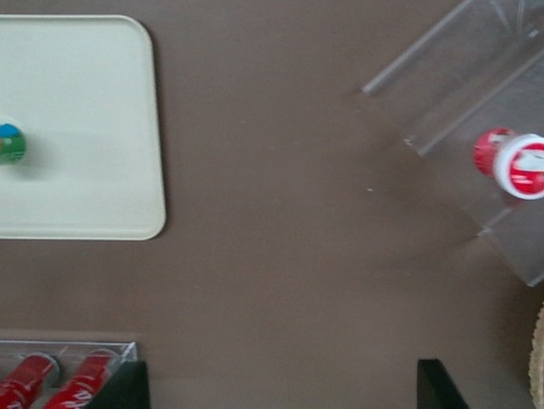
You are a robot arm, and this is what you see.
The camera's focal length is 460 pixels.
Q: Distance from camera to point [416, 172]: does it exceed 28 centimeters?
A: Yes
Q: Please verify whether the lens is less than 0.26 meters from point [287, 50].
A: No
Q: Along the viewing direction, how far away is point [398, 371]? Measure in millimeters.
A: 628 millimeters
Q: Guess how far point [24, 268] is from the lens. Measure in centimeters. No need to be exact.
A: 64 centimeters
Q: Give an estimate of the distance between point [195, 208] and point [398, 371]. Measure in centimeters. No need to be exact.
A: 36 centimeters
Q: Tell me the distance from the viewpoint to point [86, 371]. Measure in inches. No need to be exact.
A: 24 inches
